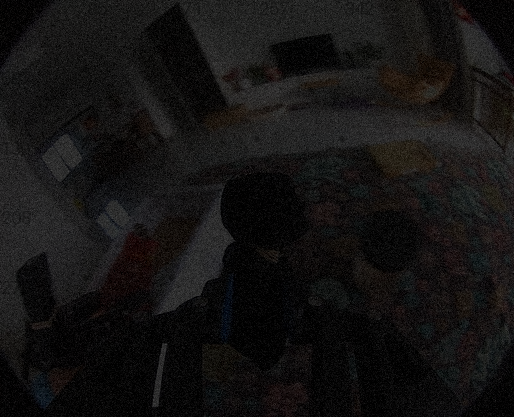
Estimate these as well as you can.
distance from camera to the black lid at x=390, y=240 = 0.18 m
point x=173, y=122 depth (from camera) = 3.65 m
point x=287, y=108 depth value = 2.39 m
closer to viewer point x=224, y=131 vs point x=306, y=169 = point x=306, y=169
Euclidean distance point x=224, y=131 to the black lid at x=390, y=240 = 2.76 m
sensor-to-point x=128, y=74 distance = 2.59 m
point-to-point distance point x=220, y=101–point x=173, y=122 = 1.51 m
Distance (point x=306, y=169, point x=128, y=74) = 4.27 m
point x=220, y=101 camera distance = 2.72 m
